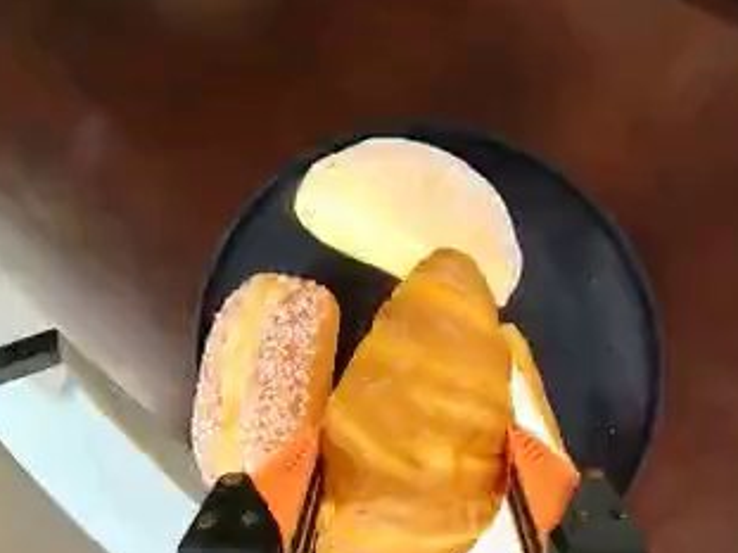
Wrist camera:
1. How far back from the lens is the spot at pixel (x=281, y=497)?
The spot at pixel (x=281, y=497) has a depth from the camera of 15.1 centimeters.
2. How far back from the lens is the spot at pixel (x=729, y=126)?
The spot at pixel (x=729, y=126) has a depth from the camera of 26.6 centimeters.
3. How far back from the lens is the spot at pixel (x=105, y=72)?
The spot at pixel (x=105, y=72) has a depth from the camera of 36.4 centimeters.
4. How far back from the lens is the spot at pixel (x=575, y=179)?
The spot at pixel (x=575, y=179) has a depth from the camera of 28.7 centimeters.
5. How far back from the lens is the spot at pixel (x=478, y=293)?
The spot at pixel (x=478, y=293) has a depth from the camera of 18.5 centimeters.
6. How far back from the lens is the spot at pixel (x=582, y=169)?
The spot at pixel (x=582, y=169) has a depth from the camera of 28.6 centimeters.
